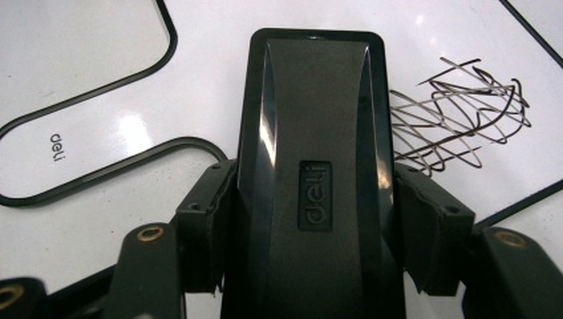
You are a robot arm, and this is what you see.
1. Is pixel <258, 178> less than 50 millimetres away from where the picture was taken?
nope
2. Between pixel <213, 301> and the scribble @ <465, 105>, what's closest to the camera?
Should be pixel <213, 301>.
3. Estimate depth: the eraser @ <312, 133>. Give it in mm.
About 80 millimetres from the camera.
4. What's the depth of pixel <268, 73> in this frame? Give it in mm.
Somewhere near 87 millimetres.
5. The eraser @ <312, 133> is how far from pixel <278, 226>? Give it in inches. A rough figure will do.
1 inch
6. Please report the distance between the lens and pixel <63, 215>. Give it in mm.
About 116 millimetres.
